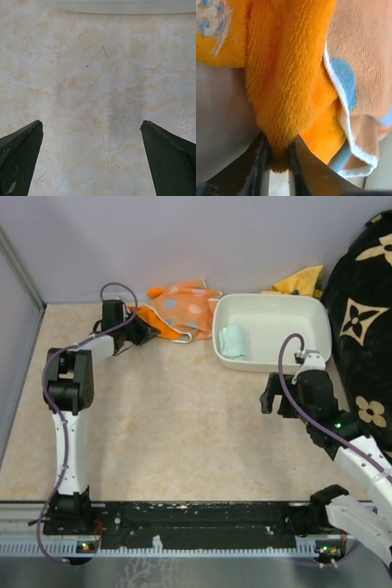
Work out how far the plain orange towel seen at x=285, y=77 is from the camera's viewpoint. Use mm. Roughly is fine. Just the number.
109

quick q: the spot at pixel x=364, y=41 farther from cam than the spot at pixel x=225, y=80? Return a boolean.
True

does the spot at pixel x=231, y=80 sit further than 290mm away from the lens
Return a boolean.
False

